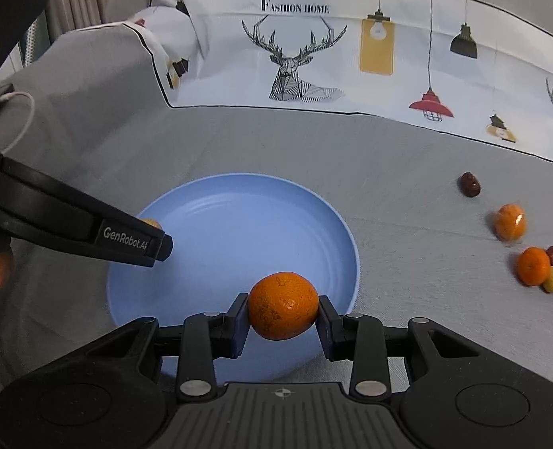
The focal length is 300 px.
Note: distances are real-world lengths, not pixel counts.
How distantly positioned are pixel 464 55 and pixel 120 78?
0.567 metres

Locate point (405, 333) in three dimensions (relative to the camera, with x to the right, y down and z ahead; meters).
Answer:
(0.043, 0.036, 0.087)

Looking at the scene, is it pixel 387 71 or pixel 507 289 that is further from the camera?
pixel 387 71

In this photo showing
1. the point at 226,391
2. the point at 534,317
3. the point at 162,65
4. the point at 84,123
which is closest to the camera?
the point at 226,391

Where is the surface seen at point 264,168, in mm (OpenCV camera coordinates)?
(-14, -63, 334)

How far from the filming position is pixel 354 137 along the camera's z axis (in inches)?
14.63

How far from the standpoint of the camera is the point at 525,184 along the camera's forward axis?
303mm

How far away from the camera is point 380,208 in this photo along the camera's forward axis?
284mm

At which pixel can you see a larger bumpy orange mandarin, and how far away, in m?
[283, 305], 0.119 m

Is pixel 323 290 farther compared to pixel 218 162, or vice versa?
pixel 218 162

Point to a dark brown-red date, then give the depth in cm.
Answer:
(469, 184), 28.9 cm

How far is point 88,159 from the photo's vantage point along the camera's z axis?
32.1 centimetres

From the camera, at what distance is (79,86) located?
10.96 inches

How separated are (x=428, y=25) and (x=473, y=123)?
0.639 ft

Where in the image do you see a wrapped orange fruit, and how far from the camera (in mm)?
(510, 222), 234 mm

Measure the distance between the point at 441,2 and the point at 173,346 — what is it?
60.9 cm

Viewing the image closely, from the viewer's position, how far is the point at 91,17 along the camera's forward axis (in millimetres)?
625

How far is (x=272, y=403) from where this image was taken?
0.172 ft

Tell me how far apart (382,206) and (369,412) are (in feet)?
0.849

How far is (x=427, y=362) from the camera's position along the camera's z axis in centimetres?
6.2
